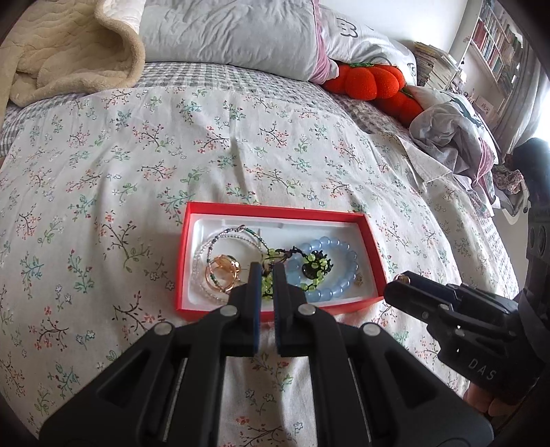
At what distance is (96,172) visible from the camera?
220mm

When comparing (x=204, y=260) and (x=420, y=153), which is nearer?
(x=204, y=260)

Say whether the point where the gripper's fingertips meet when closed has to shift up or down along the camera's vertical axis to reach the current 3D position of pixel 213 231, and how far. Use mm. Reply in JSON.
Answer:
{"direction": "up", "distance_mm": 22}

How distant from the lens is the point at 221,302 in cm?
15.0

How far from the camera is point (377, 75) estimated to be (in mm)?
563

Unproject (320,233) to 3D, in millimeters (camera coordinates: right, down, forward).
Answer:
(54, 16, 203)

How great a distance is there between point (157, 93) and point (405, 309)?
45.1 cm

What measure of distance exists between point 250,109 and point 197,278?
31.7 centimetres

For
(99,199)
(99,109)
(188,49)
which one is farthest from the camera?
(188,49)

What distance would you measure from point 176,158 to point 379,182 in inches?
15.29

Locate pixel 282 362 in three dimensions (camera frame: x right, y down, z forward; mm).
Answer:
(14, 125, 150)

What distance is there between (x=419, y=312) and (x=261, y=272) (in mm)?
107

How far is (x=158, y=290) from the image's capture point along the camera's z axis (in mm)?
169

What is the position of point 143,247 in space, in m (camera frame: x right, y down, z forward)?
(-0.124, 0.031, 0.188)

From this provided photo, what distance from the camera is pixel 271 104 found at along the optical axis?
375 millimetres

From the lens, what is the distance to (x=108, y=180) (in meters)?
0.21

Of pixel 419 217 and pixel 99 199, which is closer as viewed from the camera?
pixel 99 199

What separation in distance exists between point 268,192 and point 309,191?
6.1 centimetres

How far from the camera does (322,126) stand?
39.9 centimetres

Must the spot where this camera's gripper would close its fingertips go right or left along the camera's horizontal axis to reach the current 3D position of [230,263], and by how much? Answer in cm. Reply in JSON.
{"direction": "left", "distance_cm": 2.5}

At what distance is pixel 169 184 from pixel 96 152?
16.9cm

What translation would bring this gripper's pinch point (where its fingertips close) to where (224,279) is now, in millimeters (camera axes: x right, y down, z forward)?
(-30, 11, 19)

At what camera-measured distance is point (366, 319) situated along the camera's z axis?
19.1 cm

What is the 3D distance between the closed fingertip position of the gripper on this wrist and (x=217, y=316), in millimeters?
58

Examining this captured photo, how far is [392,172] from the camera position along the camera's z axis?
16.52 inches

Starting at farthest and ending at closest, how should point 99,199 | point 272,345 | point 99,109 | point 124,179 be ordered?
point 99,109
point 124,179
point 99,199
point 272,345

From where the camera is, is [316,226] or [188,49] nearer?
[316,226]
